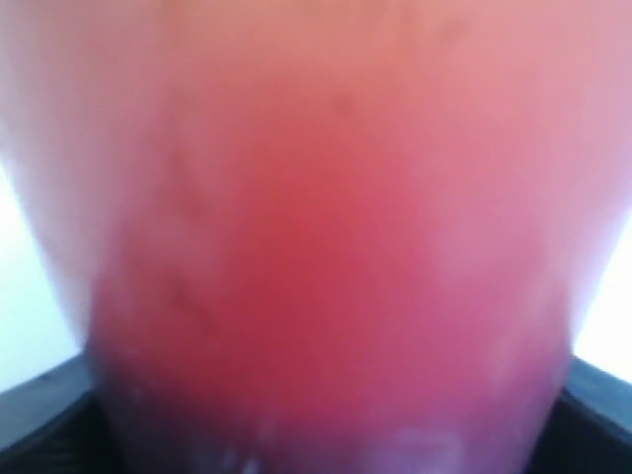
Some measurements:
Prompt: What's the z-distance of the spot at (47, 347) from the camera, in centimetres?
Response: Estimated at 17.2 cm.

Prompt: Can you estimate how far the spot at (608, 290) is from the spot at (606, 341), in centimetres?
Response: Straight line: 3.7 cm.

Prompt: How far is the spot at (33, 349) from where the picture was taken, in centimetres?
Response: Its depth is about 17.1 cm.

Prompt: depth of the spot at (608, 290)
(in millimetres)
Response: Looks like 255 mm.

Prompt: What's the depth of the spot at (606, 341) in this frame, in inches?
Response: Roughly 9.0 in from the viewpoint.

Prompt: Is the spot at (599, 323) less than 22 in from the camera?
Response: Yes

